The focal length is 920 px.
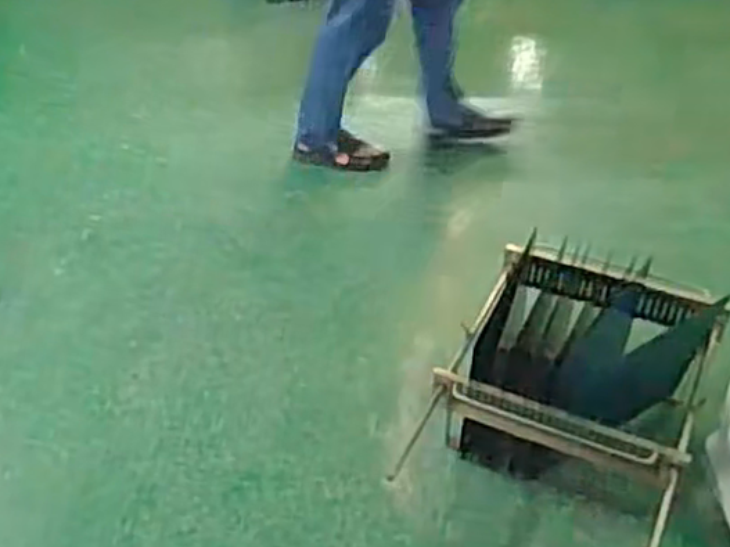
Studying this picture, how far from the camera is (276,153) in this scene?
2791 millimetres

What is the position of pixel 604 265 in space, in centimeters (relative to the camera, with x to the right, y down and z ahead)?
(46.9, -1.6, 190.6)

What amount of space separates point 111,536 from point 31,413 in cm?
38.4

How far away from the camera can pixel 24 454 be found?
179.7 cm

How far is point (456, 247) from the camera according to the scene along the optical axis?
2626 millimetres

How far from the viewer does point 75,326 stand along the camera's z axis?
6.822 feet

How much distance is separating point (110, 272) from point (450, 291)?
933mm

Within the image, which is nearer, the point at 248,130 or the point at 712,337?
the point at 712,337

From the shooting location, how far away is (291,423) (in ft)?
6.221

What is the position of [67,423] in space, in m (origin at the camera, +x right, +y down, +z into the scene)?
(-0.628, 0.315, 1.862)

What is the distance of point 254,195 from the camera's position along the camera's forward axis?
2559 millimetres

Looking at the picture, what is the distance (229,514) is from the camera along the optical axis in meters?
1.703

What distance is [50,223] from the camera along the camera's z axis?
2.433 m

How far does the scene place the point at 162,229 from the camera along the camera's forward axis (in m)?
2.415

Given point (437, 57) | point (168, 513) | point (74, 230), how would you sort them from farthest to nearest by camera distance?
point (437, 57) → point (74, 230) → point (168, 513)

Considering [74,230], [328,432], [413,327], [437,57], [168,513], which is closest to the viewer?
[168,513]

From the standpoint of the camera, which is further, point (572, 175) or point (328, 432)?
point (572, 175)

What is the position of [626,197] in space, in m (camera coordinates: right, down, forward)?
(0.731, -0.216, 2.734)

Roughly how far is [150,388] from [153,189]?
2.760ft

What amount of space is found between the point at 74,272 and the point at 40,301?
0.130m

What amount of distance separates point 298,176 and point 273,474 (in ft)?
3.607

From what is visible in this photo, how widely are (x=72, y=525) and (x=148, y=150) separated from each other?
4.773ft

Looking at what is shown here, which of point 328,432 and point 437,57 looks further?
point 437,57
